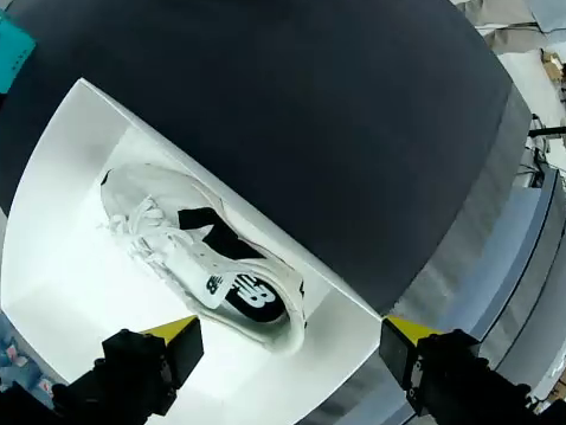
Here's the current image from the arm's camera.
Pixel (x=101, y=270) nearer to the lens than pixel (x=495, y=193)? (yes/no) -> Yes.
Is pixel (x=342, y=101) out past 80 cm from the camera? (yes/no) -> No.
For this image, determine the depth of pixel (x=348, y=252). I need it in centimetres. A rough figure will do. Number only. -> 34
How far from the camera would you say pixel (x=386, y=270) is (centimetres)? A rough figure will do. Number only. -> 35
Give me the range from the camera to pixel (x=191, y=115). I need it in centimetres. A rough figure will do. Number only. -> 30
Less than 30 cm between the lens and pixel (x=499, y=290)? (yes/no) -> No.
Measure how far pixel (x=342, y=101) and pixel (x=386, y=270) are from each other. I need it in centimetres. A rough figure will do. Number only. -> 26
